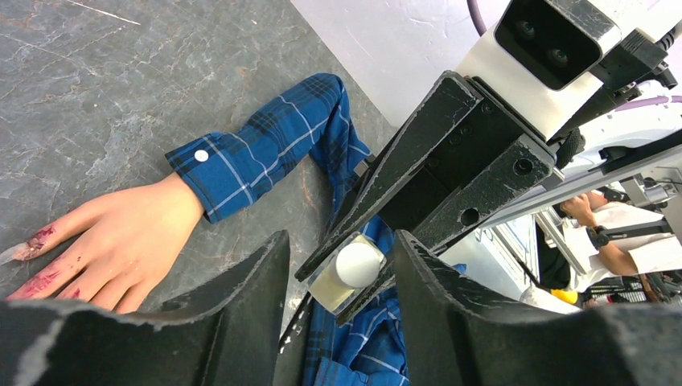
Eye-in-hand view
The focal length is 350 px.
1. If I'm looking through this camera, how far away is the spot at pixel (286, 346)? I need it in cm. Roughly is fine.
approximately 37 cm
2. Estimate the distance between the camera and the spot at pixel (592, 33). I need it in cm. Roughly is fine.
approximately 13 cm
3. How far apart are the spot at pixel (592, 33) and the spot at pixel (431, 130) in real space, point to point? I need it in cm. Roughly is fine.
approximately 7 cm
